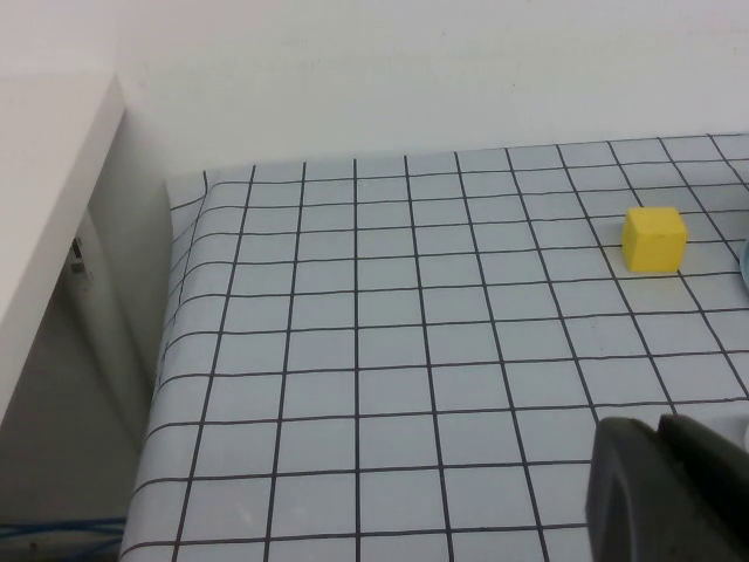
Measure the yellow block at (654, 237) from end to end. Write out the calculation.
Actual size ≈ 5.0 cm
Opposite edges: (654, 207), (654, 272)
Size in the image = 272 - 207 = 65 px
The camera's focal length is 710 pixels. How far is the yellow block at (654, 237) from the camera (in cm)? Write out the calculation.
Depth = focal length · actual size / size in the image = 710 · 5.0 / 65 = 54.6 cm
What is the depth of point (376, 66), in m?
0.664
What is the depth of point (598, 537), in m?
0.111
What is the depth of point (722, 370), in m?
0.481
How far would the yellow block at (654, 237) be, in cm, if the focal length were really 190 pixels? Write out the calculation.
Depth = focal length · actual size / size in the image = 190 · 5.0 / 65 = 14.6 cm
